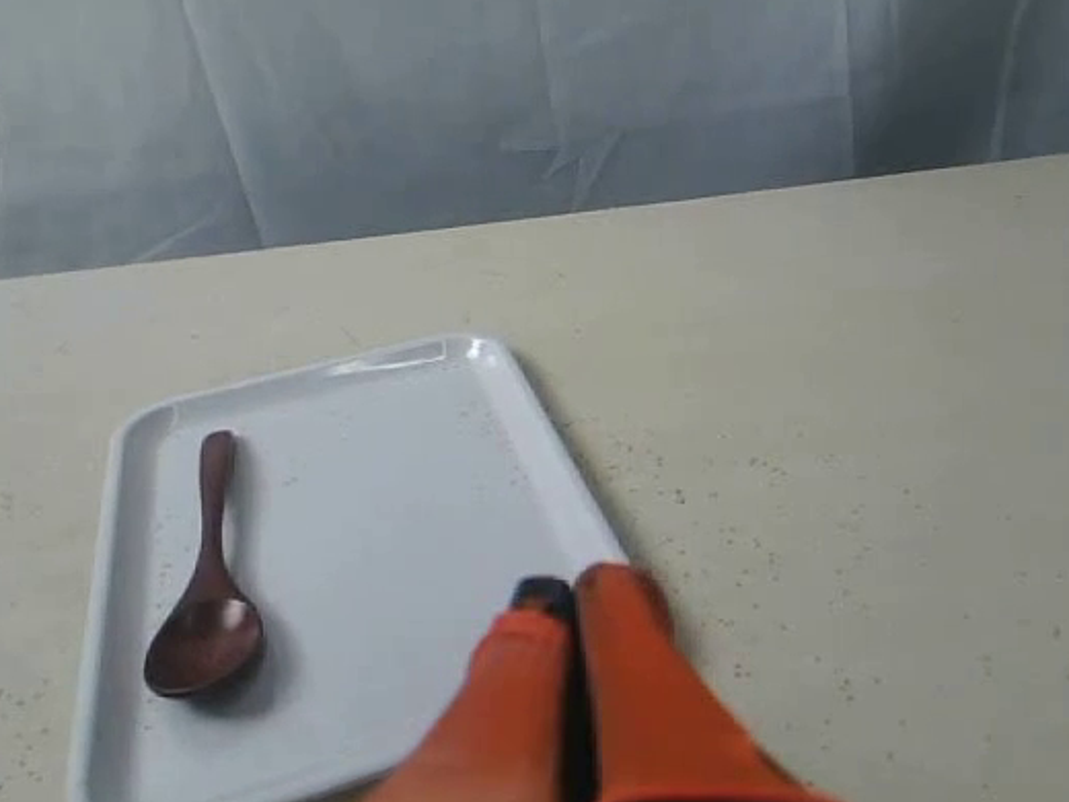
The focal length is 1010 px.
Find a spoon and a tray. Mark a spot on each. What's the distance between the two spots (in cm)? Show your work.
Spoon: at (206, 642), depth ~ 36.6 cm
Tray: at (408, 482), depth ~ 45.3 cm
Offset in the image plane ~ 7.6 cm
Depth offset = 45.3 - 36.6 = 8.7 cm
Straight-line distance = sqrt(offset in the image plane**2 + depth offset**2) = sqrt(7.6**2 + 8.7**2) = 11.6 cm
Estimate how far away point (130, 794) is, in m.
0.33
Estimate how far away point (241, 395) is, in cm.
51.7
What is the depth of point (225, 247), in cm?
83.2
